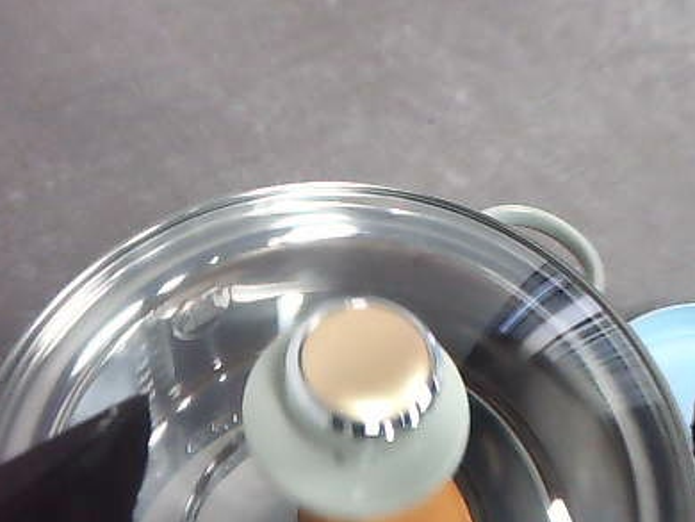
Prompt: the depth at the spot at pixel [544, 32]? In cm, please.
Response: Approx. 67.8 cm

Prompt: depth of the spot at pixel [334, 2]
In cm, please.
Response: Approx. 68.5 cm

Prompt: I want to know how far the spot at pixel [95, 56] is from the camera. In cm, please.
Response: Approx. 61.9 cm

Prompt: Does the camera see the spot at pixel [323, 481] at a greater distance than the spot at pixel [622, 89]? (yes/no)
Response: No

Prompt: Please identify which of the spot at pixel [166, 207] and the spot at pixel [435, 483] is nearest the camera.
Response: The spot at pixel [435, 483]

